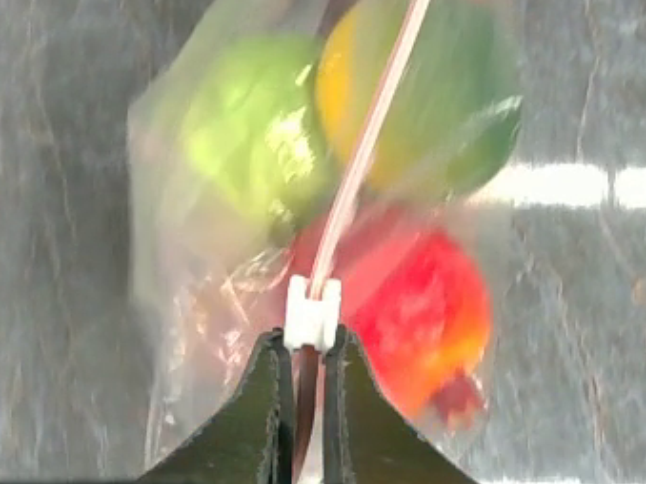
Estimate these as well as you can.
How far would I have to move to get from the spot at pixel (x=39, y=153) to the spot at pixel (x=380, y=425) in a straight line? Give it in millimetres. Close to 364mm.
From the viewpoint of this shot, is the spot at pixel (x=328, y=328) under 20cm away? Yep.
